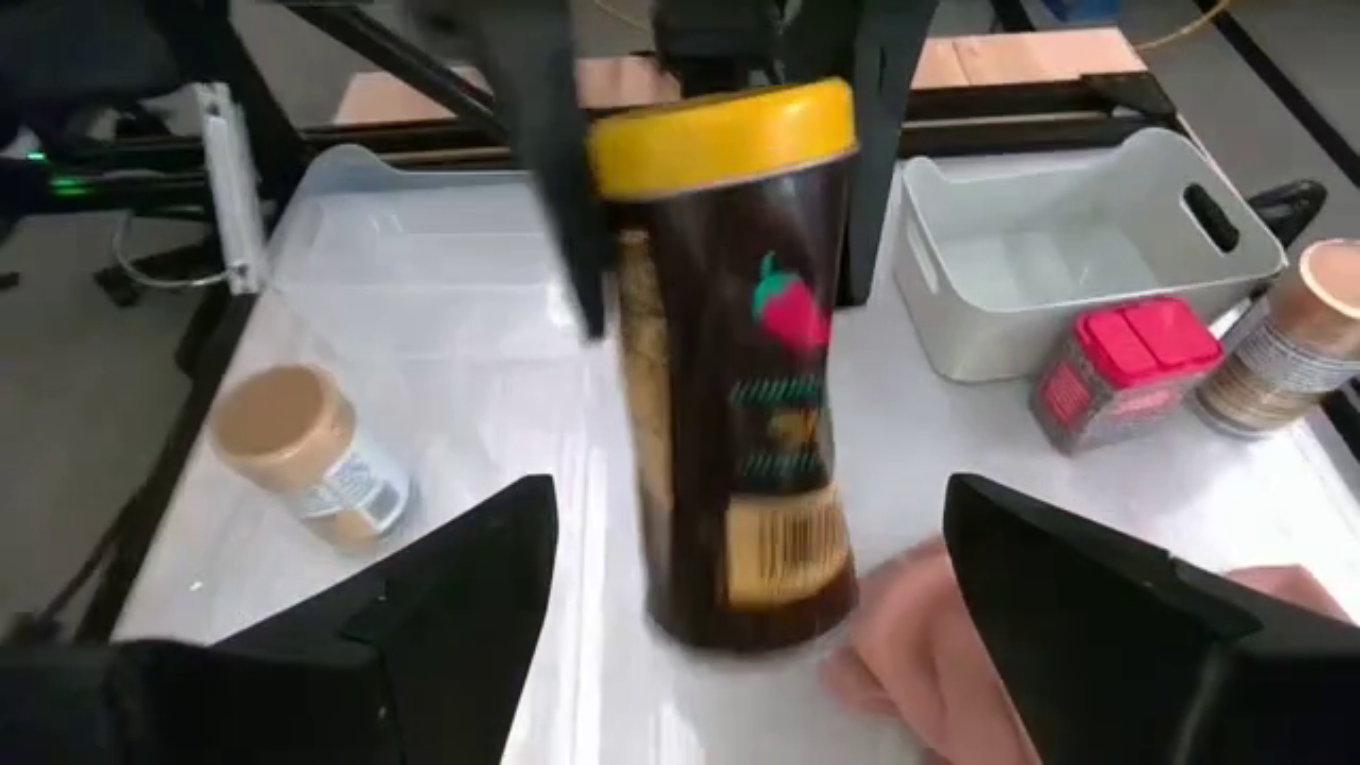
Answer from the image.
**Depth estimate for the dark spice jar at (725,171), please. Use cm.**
The depth is 10.6 centimetres.

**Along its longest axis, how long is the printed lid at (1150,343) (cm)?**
Best guess, 6.8 centimetres.

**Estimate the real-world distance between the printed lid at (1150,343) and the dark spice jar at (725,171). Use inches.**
Roughly 13.8 inches.

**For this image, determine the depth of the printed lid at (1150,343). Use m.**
Its depth is about 0.364 metres.

